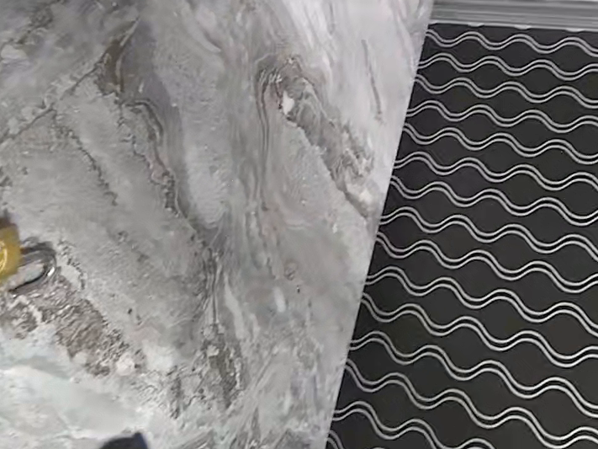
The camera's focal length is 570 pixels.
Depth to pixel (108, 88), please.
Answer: 361mm or so.
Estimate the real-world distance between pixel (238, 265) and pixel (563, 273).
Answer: Approximately 422mm.
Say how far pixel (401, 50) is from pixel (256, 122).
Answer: That's roughly 331mm.
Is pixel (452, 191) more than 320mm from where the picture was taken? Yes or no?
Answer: Yes.
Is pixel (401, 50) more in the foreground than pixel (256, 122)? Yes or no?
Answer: No.
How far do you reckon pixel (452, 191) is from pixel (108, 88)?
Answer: Close to 543mm.
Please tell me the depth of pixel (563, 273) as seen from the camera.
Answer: 688mm or so.
